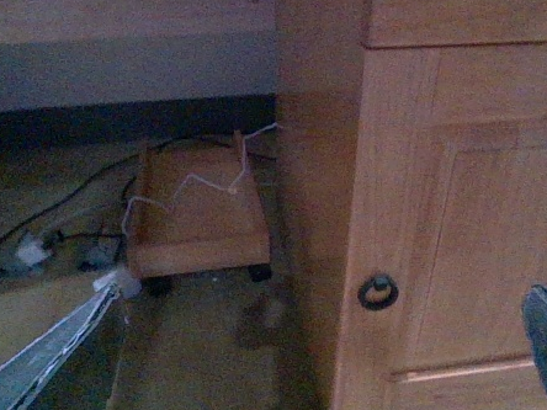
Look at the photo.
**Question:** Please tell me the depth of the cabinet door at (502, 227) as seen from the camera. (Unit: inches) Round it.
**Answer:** 18 inches

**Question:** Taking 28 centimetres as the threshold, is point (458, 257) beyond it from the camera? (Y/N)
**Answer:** Y

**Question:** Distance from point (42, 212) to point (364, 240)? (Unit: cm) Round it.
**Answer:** 104 centimetres

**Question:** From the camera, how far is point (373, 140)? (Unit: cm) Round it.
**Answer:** 39 centimetres

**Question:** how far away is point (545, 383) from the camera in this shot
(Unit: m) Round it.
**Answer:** 0.09 metres

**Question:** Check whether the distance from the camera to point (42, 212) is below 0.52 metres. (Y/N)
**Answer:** N

